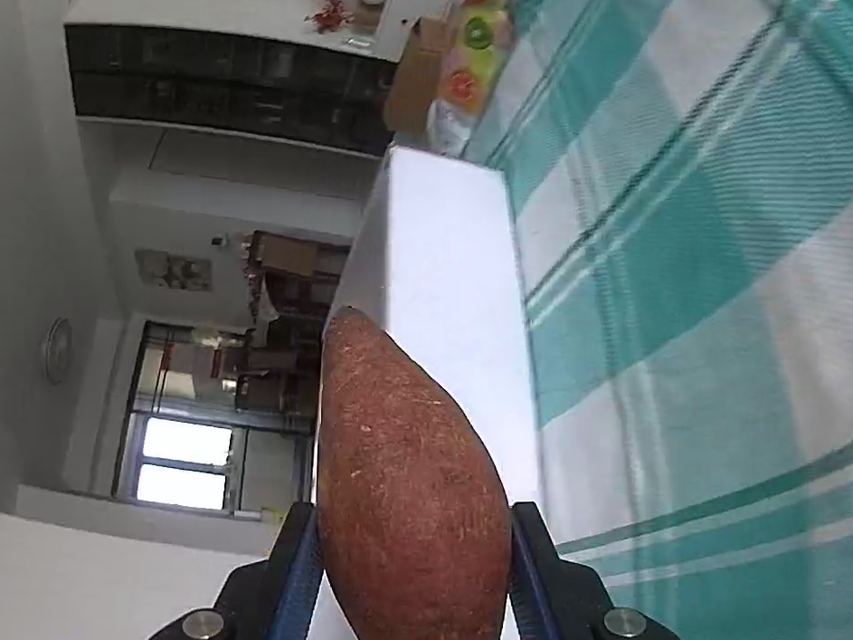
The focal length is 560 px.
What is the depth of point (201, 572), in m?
1.92
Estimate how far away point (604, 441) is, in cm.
28.0
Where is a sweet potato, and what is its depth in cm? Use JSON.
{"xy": [409, 493], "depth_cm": 10.3}
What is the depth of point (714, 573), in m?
0.19
